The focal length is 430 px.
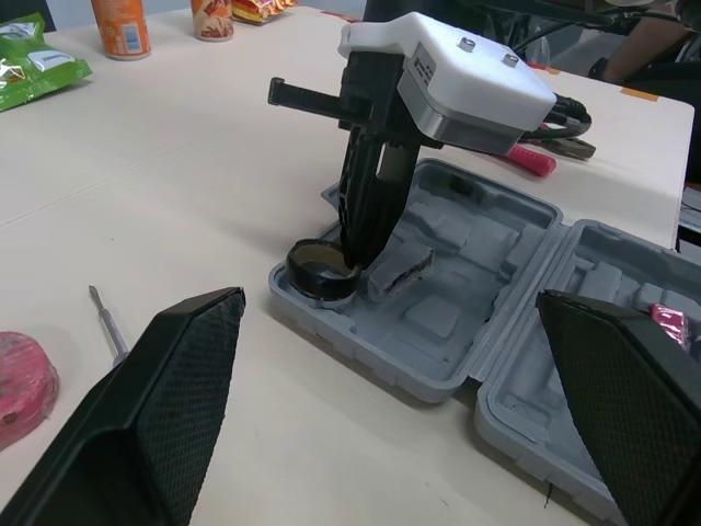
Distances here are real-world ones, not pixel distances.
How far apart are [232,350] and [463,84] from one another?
0.10m

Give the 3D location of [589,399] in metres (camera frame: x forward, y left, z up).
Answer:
(0.080, -0.043, -0.025)

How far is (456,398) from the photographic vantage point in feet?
0.69

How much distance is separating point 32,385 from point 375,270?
0.18 metres

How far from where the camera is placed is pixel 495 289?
26.5 centimetres

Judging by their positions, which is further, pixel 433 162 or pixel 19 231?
pixel 433 162

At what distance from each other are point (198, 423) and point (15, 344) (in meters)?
0.18

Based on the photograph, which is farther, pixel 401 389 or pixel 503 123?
pixel 401 389

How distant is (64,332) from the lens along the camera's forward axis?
21.8 centimetres

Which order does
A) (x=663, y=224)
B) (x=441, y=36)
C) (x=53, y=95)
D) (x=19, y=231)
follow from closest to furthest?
(x=441, y=36), (x=19, y=231), (x=663, y=224), (x=53, y=95)

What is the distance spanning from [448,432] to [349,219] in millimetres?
112

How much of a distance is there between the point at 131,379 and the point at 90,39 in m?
0.71

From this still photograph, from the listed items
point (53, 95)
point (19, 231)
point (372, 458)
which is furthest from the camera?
point (53, 95)

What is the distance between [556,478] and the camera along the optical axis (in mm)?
173

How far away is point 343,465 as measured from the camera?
7.06 inches

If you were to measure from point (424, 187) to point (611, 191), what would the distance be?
0.574 feet

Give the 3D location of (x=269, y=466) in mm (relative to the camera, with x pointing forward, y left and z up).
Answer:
(177, 36, -83)

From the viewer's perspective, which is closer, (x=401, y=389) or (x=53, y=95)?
(x=401, y=389)

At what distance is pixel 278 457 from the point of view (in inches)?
7.08

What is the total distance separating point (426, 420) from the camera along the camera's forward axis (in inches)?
7.80

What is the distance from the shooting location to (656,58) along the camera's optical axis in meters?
0.84

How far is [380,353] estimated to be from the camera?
0.668 feet

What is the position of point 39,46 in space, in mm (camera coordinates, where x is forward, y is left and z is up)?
(444, 334, 228)
